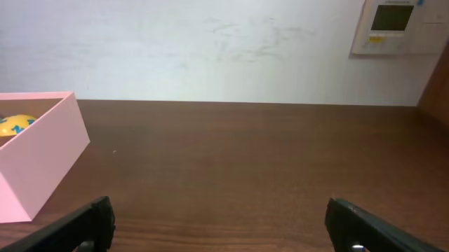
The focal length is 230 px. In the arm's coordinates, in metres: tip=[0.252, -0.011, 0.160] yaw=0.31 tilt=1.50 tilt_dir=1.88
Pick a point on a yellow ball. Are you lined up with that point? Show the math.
Yellow ball: at (15, 123)
Spot straight below the gripper: below the image
Offset right in the image ≈ -0.332 m
Offset up in the image ≈ 0.250 m
Image right, in the arm's axes = (cos(yaw), sin(yaw)) = (cos(0.31), sin(0.31)) = (0.952, 0.305)
Image up, in the arm's axes = (-sin(yaw), cos(yaw)) = (-0.305, 0.952)
Move = offset right × image right + offset up × image up = -0.332 × (0.952, 0.305) + 0.250 × (-0.305, 0.952) = (-0.392, 0.137) m
Goal = tip + move = (0.252, -0.011) + (-0.392, 0.137) = (-0.140, 0.126) m
Distance to move = √((-0.392)² + 0.137²) = 0.415 m
Lined up (within 0.02 m)? 0.415 ≥ 0.02, so no
